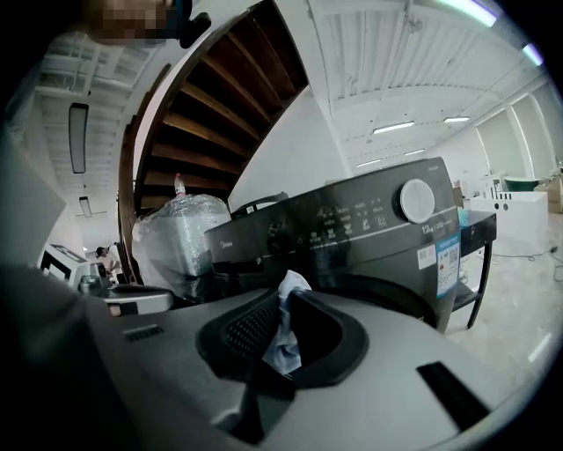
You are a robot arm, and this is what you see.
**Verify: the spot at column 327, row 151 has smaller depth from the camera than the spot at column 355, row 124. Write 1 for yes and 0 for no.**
1

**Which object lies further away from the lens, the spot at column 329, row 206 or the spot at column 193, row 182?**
spot at column 193, row 182

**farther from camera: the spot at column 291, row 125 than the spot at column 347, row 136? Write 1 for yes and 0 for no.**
0

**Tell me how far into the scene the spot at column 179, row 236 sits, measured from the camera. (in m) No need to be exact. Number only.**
0.5

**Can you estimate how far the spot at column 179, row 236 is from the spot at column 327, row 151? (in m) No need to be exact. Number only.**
1.7

